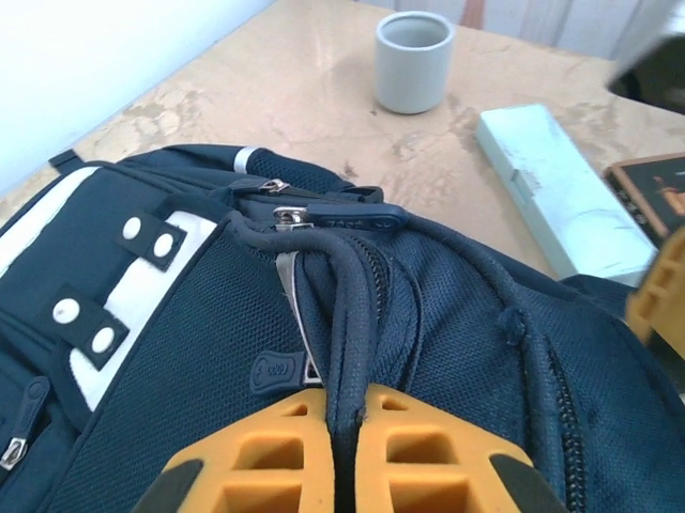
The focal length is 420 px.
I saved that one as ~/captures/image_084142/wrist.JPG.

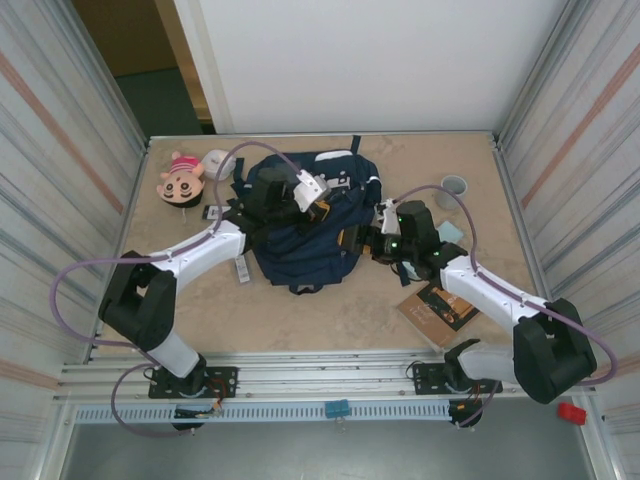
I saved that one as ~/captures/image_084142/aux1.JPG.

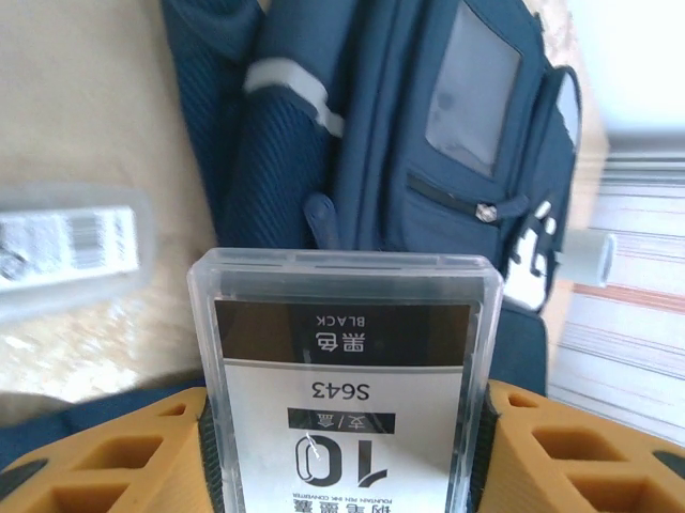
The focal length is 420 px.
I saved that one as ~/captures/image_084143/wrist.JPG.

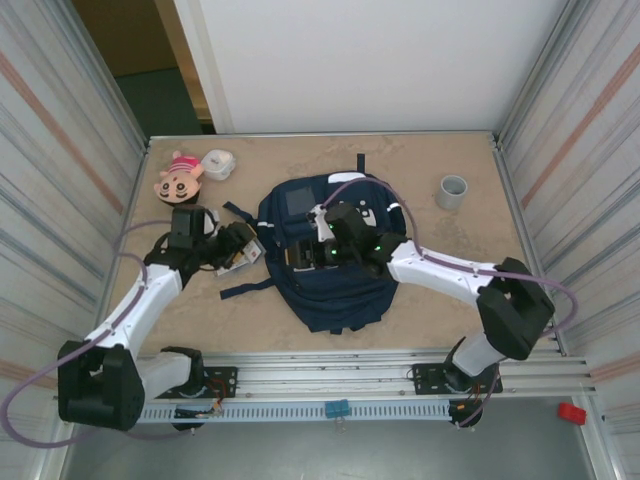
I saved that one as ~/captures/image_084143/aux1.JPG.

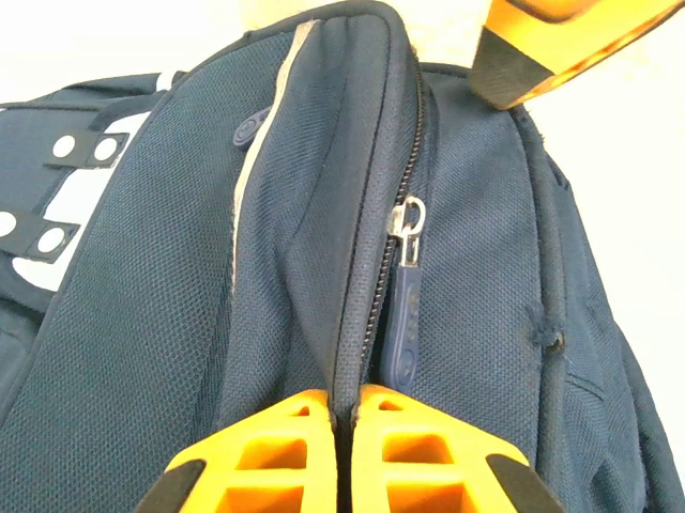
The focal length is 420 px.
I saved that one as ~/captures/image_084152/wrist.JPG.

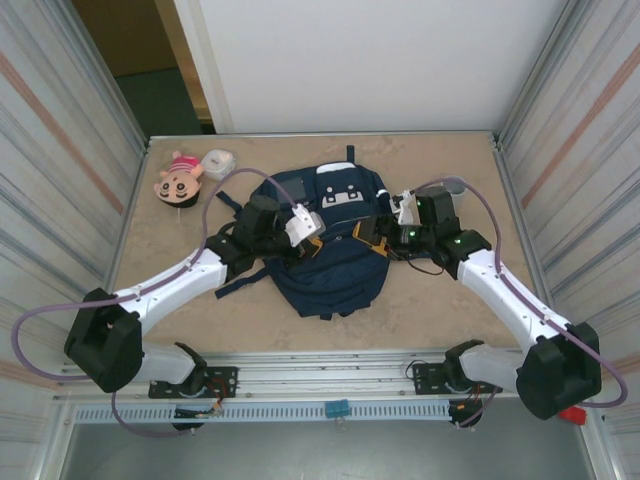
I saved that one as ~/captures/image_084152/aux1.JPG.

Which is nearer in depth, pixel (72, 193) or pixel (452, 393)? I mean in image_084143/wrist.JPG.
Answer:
pixel (452, 393)
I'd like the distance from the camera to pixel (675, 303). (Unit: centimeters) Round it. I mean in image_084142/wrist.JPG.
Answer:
14
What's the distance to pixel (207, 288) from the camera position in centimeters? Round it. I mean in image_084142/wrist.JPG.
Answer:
14
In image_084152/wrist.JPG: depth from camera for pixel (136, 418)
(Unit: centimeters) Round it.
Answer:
12
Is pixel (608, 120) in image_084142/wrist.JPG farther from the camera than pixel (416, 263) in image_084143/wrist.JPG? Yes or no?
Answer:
yes
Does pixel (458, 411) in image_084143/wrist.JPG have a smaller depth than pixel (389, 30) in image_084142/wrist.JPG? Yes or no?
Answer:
yes
